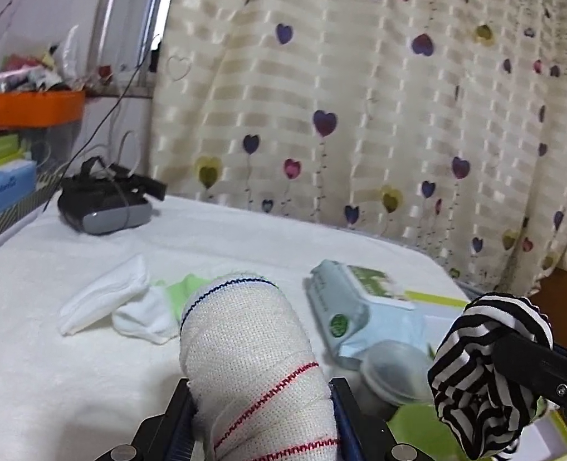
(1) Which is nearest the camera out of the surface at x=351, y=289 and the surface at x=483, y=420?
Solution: surface at x=483, y=420
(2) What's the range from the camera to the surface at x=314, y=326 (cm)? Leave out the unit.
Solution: 36.6
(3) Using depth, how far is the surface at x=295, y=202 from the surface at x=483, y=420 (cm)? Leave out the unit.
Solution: 75.3
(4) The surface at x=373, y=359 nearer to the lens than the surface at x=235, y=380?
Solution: No
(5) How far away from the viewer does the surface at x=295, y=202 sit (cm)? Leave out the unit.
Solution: 85.9
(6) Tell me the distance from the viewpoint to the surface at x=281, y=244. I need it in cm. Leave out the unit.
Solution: 55.2
